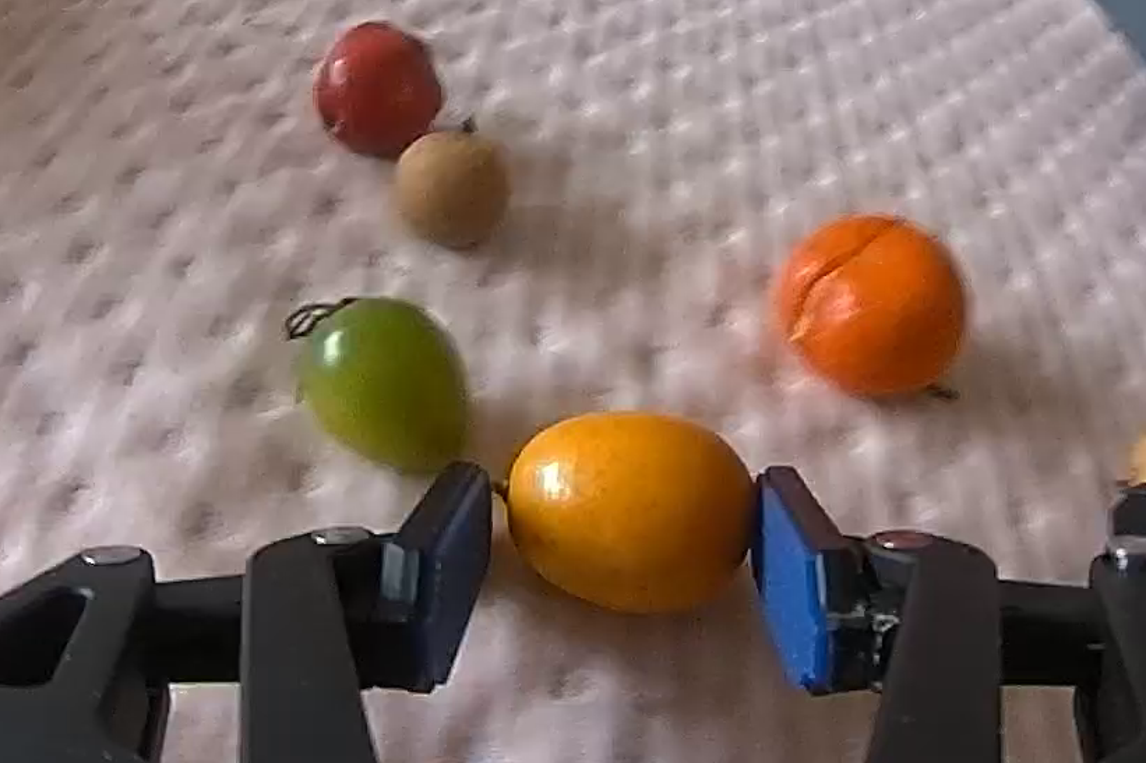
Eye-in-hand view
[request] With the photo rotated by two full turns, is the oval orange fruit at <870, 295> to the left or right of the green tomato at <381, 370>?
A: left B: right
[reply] B: right
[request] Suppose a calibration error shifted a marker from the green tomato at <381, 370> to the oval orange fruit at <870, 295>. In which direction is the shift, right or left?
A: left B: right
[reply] B: right
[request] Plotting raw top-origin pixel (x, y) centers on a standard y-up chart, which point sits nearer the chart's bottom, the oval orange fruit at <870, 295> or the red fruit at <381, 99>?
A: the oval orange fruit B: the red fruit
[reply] B: the red fruit
